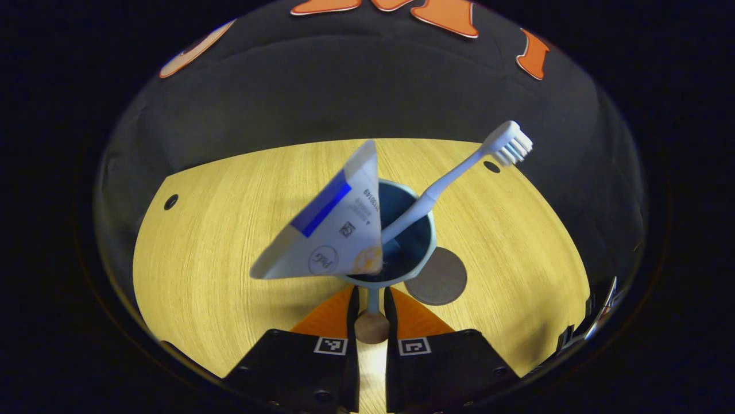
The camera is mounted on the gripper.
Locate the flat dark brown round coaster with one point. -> [443, 282]
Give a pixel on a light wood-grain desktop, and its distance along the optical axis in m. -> [218, 241], 0.195 metres
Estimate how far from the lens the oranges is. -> Oranges not found
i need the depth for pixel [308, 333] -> 0.070 metres
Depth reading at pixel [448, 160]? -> 0.353 metres
